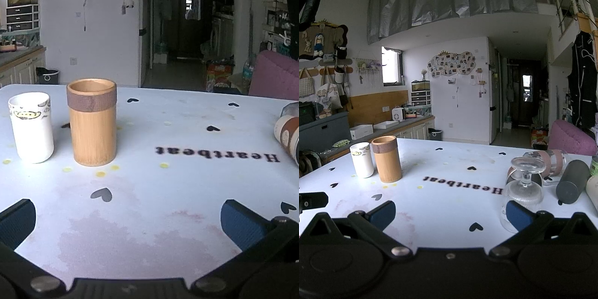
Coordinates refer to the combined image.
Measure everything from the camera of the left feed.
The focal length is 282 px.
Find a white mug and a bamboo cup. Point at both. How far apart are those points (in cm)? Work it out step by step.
White mug: pixel (32, 127), depth ≈ 39.3 cm
Bamboo cup: pixel (92, 121), depth ≈ 39.1 cm
Gap in the image plane ≈ 9.0 cm
Depth gap = 39.3 − 39.1 = 0.2 cm
Total distance = √(gap in the image plane² + depth gap²) = √(9.0² + 0.2²) = 9.0 cm
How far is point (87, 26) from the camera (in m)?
2.86
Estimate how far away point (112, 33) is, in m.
2.86
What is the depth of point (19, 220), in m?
0.11
